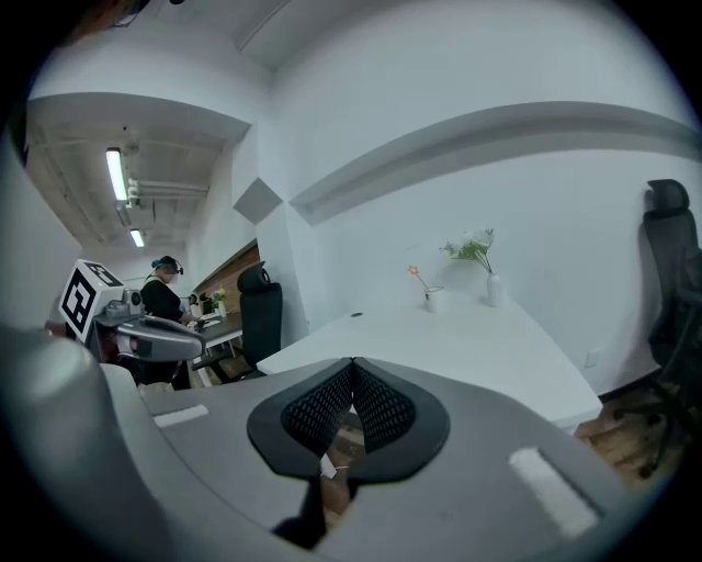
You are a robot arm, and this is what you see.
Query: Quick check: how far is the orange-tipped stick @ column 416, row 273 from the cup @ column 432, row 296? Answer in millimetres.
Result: 157 millimetres.
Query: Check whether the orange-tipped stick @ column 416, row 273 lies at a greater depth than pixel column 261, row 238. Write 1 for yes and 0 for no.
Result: 0
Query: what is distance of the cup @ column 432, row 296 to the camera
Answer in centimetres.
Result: 60.7 centimetres.
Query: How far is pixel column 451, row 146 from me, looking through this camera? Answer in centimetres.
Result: 56.2 centimetres.
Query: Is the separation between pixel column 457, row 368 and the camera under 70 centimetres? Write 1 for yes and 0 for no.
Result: 1
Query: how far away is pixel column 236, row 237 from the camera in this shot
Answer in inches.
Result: 58.0 inches.
